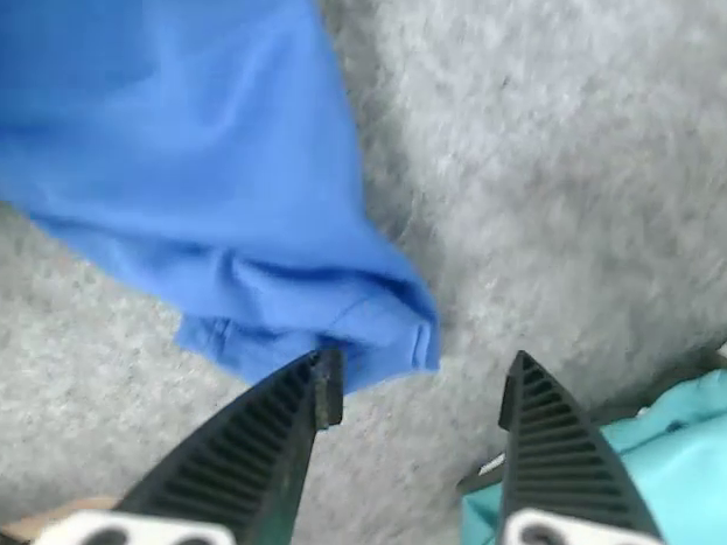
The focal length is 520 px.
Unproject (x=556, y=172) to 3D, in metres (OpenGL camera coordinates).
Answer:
(0.078, 0.040, -0.211)

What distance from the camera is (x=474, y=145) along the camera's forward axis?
206mm

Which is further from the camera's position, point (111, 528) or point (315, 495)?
point (315, 495)

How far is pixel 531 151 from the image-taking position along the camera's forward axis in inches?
8.17

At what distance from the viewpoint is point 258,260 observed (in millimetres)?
213

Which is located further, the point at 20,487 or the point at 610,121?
the point at 20,487

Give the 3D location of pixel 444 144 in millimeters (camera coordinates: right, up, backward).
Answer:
(32, 50, -206)

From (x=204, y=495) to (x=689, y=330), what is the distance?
0.230 m

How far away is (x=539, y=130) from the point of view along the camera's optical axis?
205mm

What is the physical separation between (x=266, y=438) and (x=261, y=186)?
12.1cm

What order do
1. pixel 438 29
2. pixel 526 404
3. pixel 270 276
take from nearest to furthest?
pixel 526 404 → pixel 438 29 → pixel 270 276

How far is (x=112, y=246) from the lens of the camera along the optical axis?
0.212m

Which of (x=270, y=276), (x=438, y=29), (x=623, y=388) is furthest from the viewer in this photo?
(x=623, y=388)

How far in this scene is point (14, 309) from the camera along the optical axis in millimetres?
228

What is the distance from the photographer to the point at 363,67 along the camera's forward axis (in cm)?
19.6

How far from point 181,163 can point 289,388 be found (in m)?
0.119

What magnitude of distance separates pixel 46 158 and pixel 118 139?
28 mm

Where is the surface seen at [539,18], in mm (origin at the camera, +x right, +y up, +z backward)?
(64, 93, -191)

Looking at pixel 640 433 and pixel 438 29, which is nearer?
pixel 438 29

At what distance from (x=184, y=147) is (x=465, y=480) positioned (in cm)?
20.0

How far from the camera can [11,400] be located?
0.244 metres

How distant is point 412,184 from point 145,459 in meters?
0.182

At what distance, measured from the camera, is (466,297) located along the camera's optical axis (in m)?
0.229
